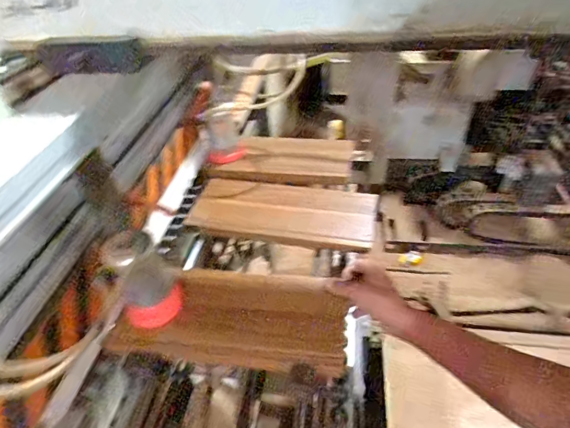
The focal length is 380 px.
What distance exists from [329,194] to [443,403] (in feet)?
2.443

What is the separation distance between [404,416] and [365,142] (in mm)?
760

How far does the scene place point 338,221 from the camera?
701 mm

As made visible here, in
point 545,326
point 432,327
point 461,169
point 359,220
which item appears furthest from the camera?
point 545,326

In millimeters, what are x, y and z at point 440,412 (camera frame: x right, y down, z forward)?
(428, 545, 1054)

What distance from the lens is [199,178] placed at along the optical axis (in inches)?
32.82

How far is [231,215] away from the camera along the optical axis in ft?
2.416

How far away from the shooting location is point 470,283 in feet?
4.787

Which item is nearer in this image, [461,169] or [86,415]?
[86,415]

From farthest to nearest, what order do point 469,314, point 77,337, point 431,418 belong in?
point 469,314, point 431,418, point 77,337

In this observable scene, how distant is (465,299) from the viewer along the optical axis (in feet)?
4.906

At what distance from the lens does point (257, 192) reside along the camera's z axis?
30.64 inches

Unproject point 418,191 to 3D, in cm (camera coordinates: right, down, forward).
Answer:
(29.1, -5.0, 83.8)

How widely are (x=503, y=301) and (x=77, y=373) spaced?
1404 mm

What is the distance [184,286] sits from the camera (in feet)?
1.971

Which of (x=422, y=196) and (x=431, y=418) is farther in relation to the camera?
(x=431, y=418)

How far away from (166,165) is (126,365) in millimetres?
382

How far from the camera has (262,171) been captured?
836 mm

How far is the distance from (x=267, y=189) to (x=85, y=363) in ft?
1.426

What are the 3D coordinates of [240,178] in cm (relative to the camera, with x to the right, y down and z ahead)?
(-9.6, -7.6, 82.8)

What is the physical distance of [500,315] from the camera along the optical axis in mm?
1447

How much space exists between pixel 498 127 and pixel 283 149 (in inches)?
17.58

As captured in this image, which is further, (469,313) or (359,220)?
(469,313)
